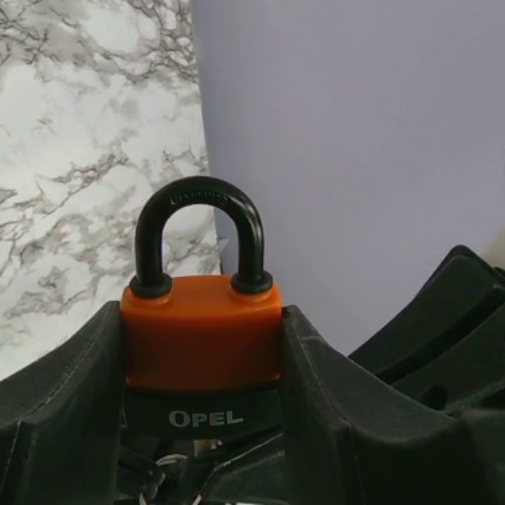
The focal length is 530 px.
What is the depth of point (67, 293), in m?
0.483
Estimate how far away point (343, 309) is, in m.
0.713
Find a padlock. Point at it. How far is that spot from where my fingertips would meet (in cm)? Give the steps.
Where the fingertips would meet: pixel (205, 317), depth ≈ 14.9 cm
Padlock: pixel (202, 335), depth ≈ 13.3 cm
Forward = object depth − fingertip depth = 13.3 − 14.9 = -1.6 cm
Right of the fingertips ≈ 0.0 cm
Down from the fingertips ≈ 0.3 cm
Straight-line distance = √(forward² + right² + down²) = √((-1.6)² + 0.0² + 0.3²) = 1.6 cm
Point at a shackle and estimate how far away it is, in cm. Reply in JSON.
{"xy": [151, 284], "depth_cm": 13.6}
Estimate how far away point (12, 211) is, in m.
0.423
